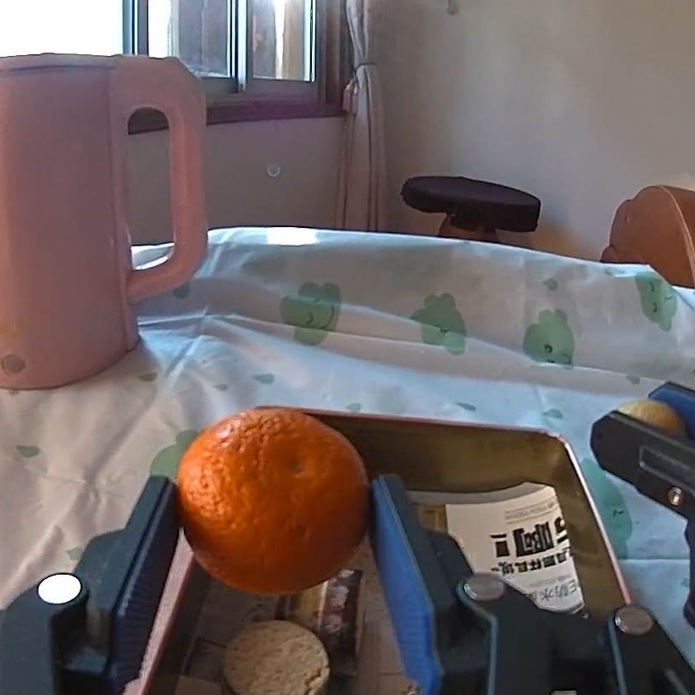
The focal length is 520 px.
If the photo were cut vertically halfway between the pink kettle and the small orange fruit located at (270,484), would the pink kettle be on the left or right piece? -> left
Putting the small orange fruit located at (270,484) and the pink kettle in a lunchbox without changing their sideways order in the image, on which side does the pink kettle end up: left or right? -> left
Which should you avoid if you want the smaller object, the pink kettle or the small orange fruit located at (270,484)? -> the pink kettle
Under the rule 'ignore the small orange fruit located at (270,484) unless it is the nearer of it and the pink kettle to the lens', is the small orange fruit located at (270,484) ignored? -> no
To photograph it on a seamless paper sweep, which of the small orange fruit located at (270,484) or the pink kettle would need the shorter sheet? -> the small orange fruit
